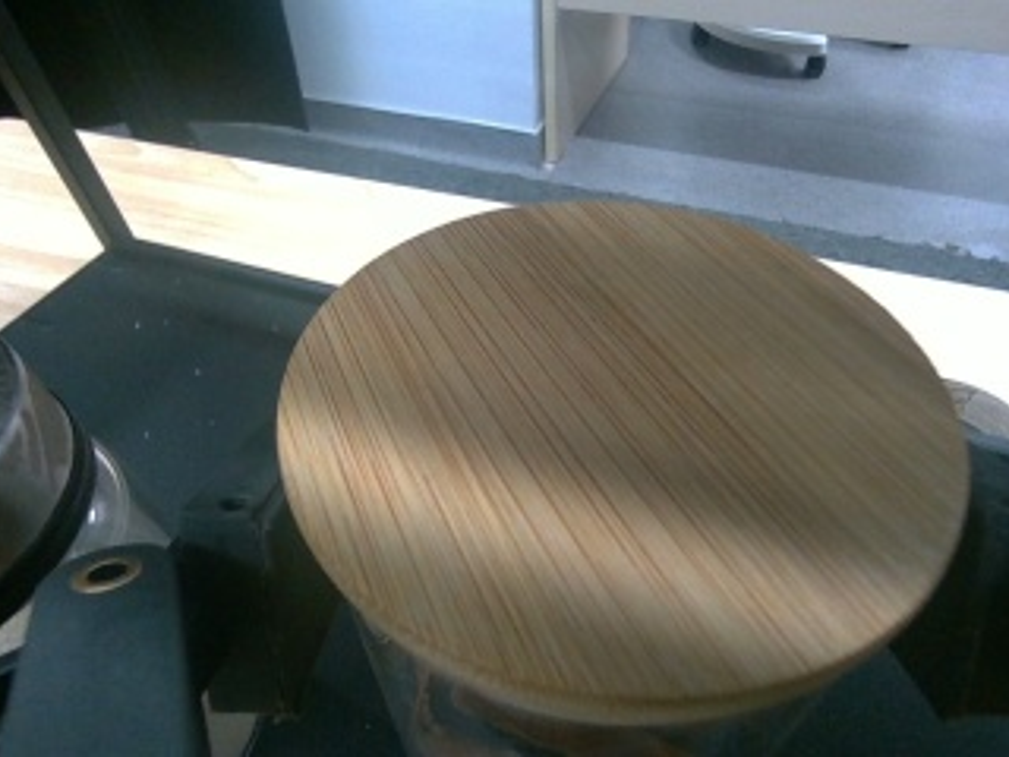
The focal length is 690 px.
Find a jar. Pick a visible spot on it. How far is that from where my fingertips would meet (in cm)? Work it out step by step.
Where the fingertips would meet: at (583, 418), depth ≈ 11.2 cm
Jar: at (619, 458), depth ≈ 6.6 cm
Forward = object depth − fingertip depth = 6.6 − 11.2 = -4.6 cm
Right of the fingertips ≈ 0.0 cm
Down from the fingertips ≈ 0.1 cm
Distance = √(forward² + right² + down²) = √((-4.6)² + 0.0² + 0.1²) = 4.6 cm
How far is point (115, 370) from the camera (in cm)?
23.3
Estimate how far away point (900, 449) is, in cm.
6.7
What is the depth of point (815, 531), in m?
0.061
